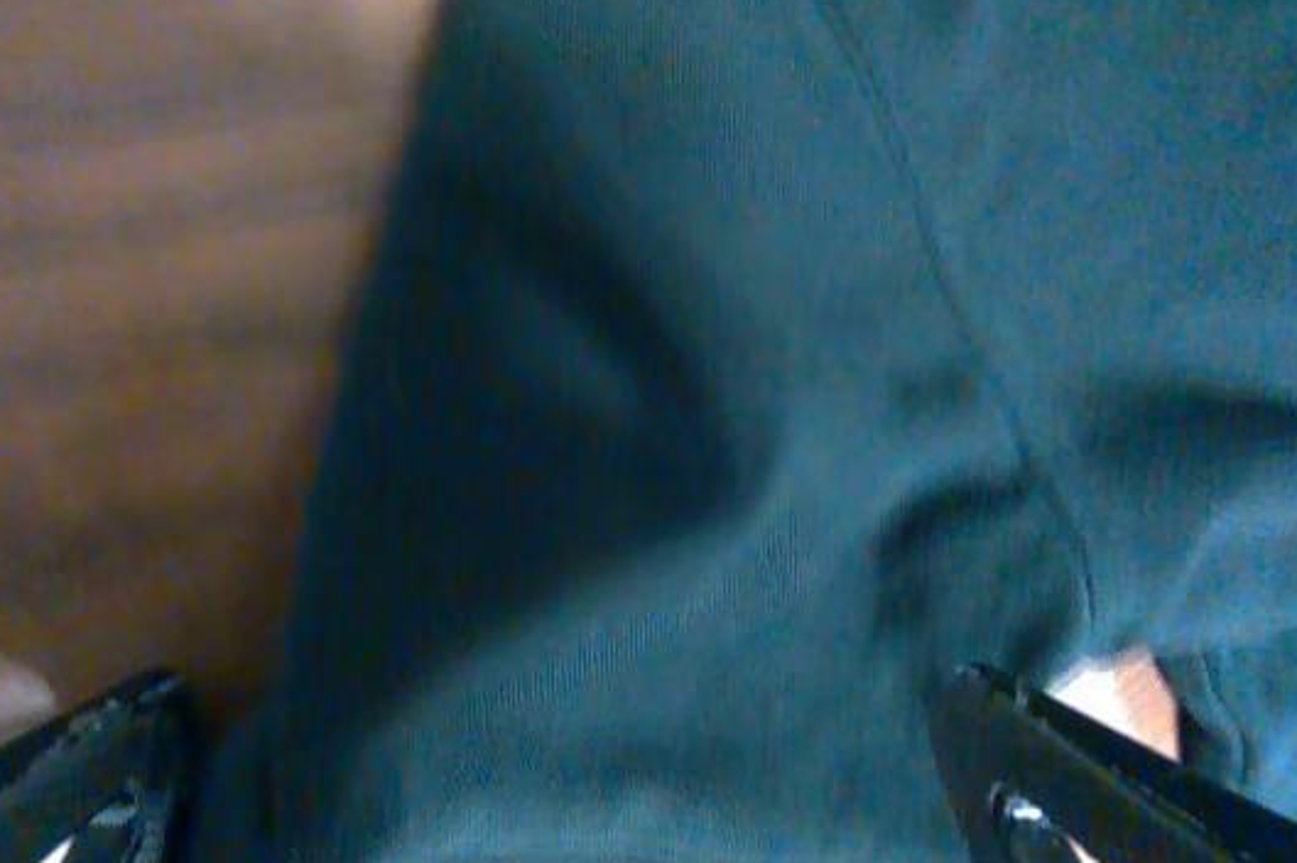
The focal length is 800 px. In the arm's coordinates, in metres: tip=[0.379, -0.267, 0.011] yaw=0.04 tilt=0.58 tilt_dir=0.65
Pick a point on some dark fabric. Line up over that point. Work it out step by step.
Dark fabric: at (844, 381)
Spot straight below the gripper: (495, 651)
Gap right in the picture ≈ 0.068 m
Gap up in the picture ≈ 0.035 m
Picture right, in the arm's axes = (cos(yaw), sin(yaw)) = (cos(0.04), sin(0.04)) = (0.999, 0.040)
Picture up, in the arm's axes = (-sin(yaw), cos(yaw)) = (-0.040, 0.999)
Move = gap right × picture right + gap up × picture up = 0.068 × (0.999, 0.040) + 0.035 × (-0.040, 0.999) = (0.067, 0.038) m
Goal = tip + move = (0.379, -0.267) + (0.067, 0.038) = (0.446, -0.229) m
Length of the move = √(0.067² + 0.038²) = 0.077 m
Lined up before the move (within 0.02 m)? 0.077 ≥ 0.02, so no
